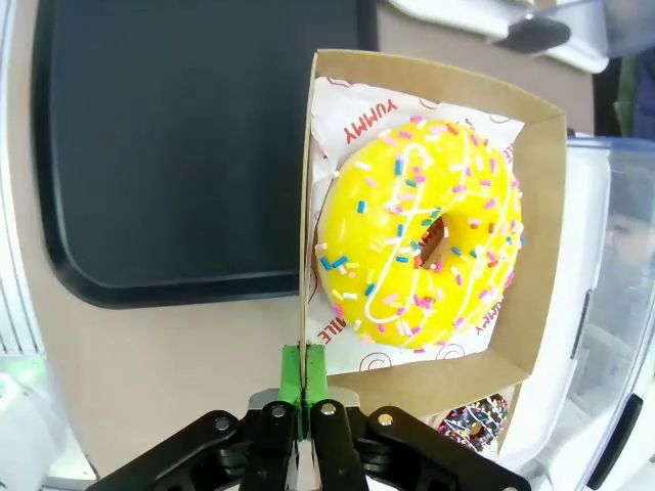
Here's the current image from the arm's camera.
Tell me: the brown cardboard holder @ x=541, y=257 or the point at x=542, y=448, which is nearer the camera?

Measured from the camera, the closer of the brown cardboard holder @ x=541, y=257 and the point at x=542, y=448 is the brown cardboard holder @ x=541, y=257.

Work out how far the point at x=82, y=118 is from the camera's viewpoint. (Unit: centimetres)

The depth of the point at x=82, y=118 is 22.3cm.

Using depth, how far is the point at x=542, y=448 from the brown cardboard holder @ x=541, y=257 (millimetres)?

The estimated distance from the brown cardboard holder @ x=541, y=257 to the point at x=542, y=448 is 446mm.

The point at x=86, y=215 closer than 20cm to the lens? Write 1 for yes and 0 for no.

0

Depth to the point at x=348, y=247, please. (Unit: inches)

The distance between the lens and the point at x=348, y=247 is 4.9in.

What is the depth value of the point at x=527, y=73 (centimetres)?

The camera is separated from the point at x=527, y=73 by 30.2cm.

